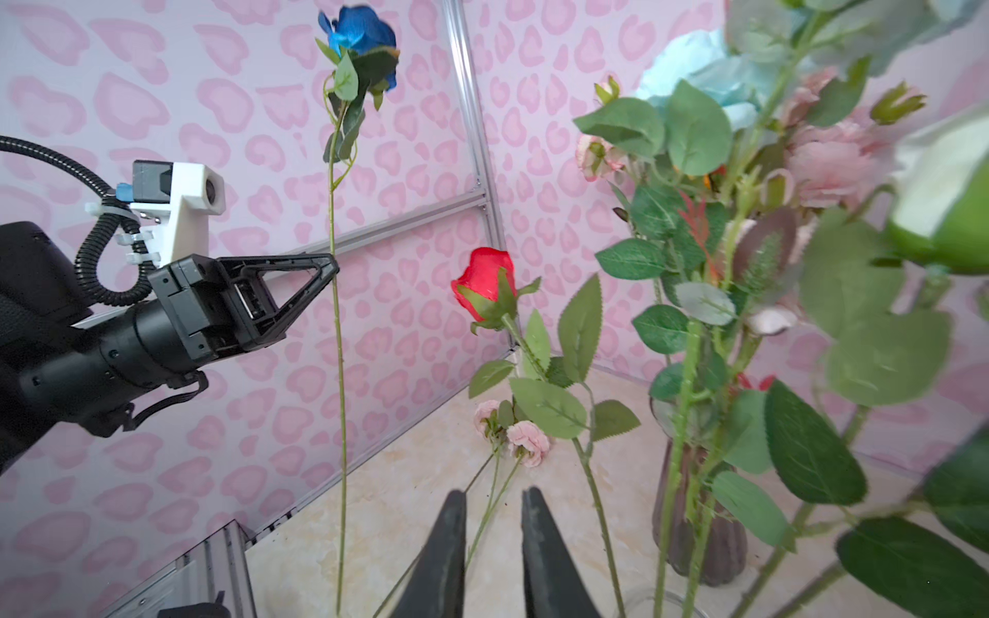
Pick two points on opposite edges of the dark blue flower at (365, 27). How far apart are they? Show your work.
True span ≈ 4.9 cm
Edges: (328, 35), (386, 23)
Span in pixels = sqrt((386 - 328)^2 + (35 - 23)^2) = 59 px
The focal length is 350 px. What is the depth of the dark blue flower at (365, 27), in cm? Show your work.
Distance from the camera = focal length * true span / span in pixels = 350 * 4.9 / 59 = 29.1 cm
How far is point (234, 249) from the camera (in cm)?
57.8
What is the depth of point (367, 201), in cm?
70.4
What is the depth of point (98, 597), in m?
0.53
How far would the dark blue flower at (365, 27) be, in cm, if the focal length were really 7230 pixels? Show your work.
Distance from the camera = focal length * true span / span in pixels = 7230 * 4.9 / 59 = 600.5 cm
